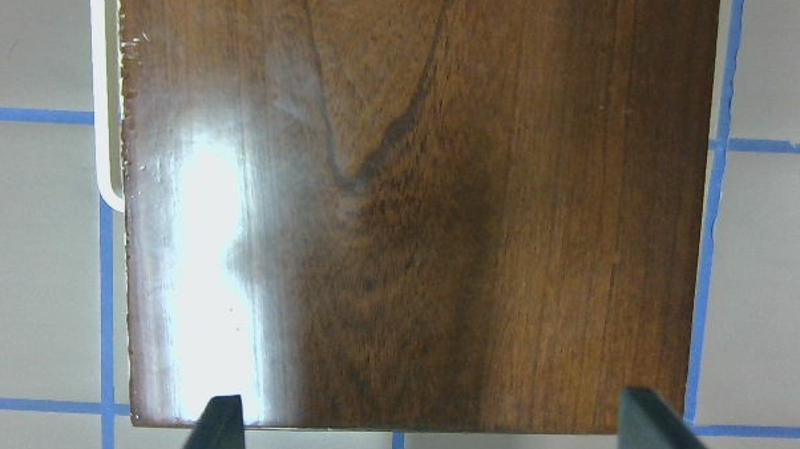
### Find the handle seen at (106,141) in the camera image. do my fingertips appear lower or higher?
lower

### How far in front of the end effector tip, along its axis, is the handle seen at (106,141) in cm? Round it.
18

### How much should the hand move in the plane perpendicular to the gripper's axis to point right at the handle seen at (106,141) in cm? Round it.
left 16 / up 6

